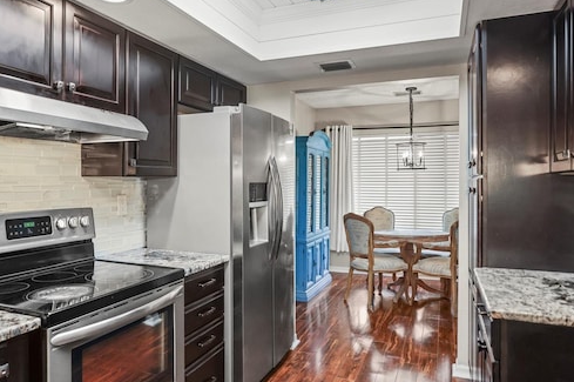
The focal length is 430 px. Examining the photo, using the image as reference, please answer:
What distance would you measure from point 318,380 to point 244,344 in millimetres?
664

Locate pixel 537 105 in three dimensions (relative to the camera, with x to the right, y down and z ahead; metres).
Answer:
(1.19, -0.41, 2.15)

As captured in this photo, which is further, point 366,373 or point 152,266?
point 366,373

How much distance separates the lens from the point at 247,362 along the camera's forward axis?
8.85 ft

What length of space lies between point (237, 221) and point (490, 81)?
1.54 m

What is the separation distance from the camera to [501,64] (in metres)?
2.18

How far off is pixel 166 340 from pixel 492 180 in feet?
5.84

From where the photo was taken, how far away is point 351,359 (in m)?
3.39

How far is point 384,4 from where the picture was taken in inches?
108

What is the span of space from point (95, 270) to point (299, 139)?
3457 mm

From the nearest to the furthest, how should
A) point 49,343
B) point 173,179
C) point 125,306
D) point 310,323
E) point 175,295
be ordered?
point 49,343, point 125,306, point 175,295, point 173,179, point 310,323

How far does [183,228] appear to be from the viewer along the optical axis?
2.73 metres

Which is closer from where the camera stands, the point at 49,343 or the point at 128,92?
the point at 49,343

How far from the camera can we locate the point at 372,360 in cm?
337

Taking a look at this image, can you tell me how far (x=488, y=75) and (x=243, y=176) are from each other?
4.61 ft

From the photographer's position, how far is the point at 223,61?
3023mm

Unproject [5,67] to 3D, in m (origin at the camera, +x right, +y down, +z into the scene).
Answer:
(-1.12, -0.49, 1.66)

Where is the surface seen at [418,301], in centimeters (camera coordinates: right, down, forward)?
(149, 125, 508)

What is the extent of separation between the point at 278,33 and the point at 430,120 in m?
3.74

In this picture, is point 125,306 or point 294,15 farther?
point 294,15

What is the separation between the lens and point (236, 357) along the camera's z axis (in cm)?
266

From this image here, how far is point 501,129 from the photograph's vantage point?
7.19 feet

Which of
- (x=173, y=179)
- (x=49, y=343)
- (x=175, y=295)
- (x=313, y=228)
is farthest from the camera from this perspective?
(x=313, y=228)
